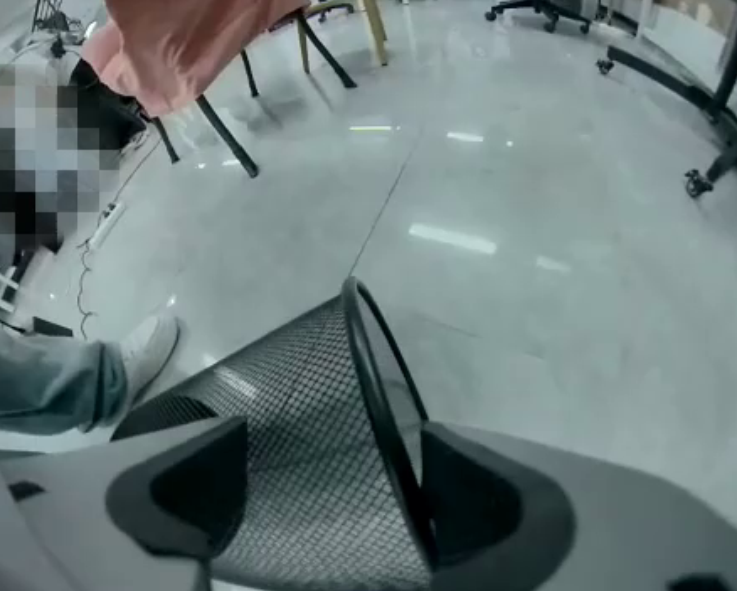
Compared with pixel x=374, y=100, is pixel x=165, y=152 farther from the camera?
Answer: Yes
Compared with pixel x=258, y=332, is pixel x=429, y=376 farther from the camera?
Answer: No
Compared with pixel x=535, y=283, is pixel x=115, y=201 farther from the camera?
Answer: Yes
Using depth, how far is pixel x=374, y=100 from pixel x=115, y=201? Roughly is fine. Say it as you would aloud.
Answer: One hundred thirty-five centimetres
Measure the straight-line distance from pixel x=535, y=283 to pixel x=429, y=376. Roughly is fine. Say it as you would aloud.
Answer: Twenty centimetres
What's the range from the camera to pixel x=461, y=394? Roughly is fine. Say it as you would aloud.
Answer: Twenty-nine centimetres
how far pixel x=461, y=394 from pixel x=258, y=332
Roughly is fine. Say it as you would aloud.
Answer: Thirty-one centimetres
